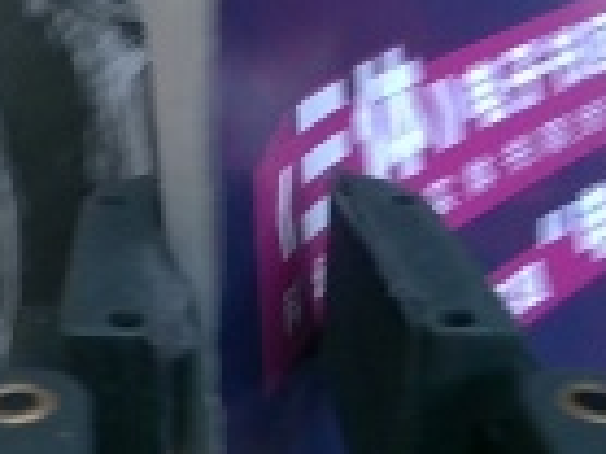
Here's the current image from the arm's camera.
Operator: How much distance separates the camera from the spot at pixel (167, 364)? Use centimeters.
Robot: ~8.0 centimeters
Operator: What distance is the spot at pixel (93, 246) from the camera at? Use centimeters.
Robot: ~8.9 centimeters
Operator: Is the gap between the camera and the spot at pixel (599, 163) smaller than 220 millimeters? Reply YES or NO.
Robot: YES
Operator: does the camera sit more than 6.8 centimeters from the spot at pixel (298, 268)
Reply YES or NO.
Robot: YES
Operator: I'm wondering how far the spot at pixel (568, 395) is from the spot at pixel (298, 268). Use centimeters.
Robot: ~4.3 centimeters
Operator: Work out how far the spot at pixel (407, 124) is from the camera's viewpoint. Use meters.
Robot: ~0.134 meters
